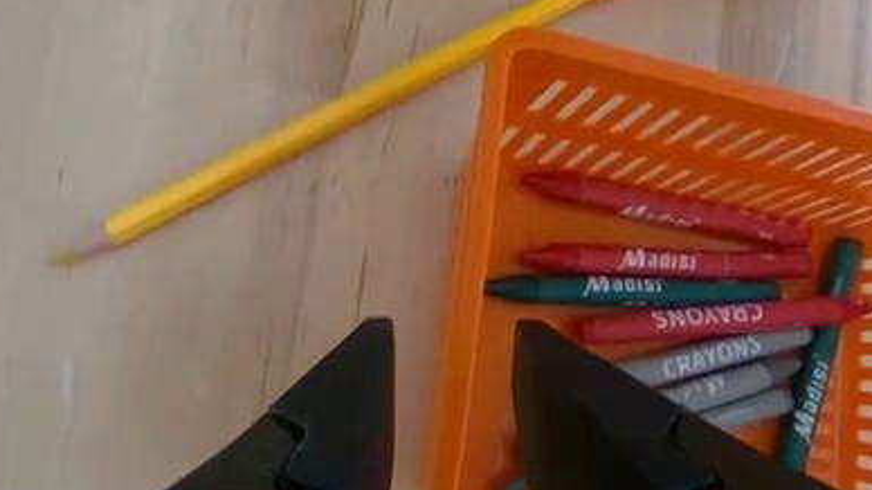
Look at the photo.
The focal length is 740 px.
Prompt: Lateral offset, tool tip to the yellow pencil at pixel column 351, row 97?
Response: left by 21 mm

